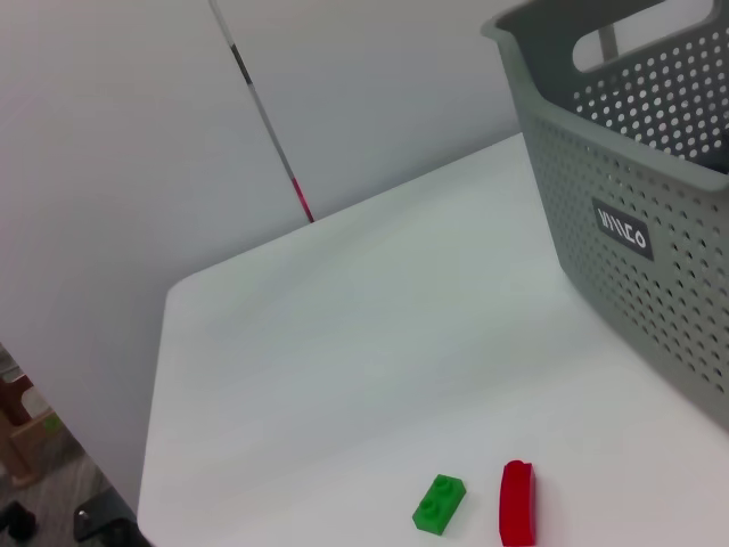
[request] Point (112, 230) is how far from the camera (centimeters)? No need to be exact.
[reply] 78 cm from the camera.
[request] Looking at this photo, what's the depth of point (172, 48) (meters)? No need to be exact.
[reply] 0.71 m from the camera.
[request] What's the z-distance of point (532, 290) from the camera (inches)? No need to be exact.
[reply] I'd say 21 in.
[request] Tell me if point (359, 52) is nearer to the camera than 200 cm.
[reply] yes
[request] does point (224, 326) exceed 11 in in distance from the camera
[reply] yes
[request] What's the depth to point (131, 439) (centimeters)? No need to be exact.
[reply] Depth: 92 cm.
